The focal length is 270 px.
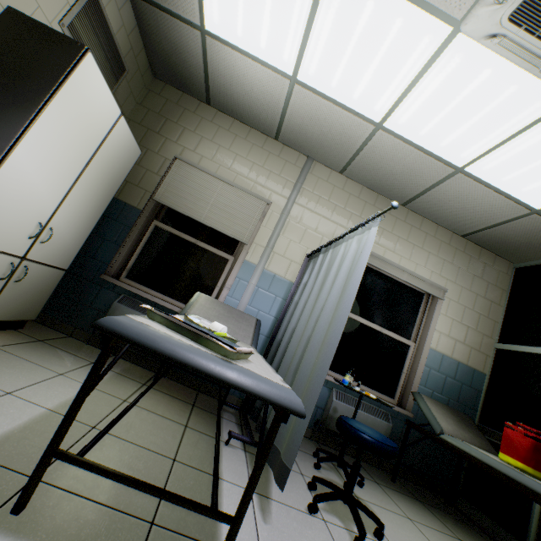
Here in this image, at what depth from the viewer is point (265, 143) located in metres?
3.70

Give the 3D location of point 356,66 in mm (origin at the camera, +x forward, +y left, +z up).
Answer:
(2377, -754, 1794)

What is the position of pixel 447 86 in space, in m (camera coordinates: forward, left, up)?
(2.22, -1.46, 1.51)

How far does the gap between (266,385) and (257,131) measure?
11.7 ft

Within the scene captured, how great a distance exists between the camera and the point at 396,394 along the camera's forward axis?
11.6 ft

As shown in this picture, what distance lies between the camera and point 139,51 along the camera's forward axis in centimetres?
313

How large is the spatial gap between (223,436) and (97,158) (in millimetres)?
2611

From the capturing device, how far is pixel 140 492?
48.9 inches

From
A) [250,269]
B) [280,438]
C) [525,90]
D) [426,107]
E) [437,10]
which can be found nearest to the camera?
[280,438]

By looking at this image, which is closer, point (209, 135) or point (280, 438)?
point (280, 438)

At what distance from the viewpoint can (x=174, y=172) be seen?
3.36 m

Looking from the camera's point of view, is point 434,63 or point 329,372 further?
point 329,372

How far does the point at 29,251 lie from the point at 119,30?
2399mm

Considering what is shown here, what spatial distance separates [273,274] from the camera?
3418mm

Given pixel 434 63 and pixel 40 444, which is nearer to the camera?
pixel 40 444

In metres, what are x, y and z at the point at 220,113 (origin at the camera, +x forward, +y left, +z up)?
(3.66, 0.68, 2.12)

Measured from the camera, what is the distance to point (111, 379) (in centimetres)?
230

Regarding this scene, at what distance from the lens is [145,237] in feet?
11.0

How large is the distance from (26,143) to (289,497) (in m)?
2.83

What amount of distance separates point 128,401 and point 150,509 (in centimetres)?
105

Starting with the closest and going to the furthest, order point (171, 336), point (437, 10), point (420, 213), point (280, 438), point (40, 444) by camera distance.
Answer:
point (171, 336), point (40, 444), point (280, 438), point (437, 10), point (420, 213)

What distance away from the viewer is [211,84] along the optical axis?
10.7 feet

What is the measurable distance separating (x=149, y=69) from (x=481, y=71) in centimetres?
358
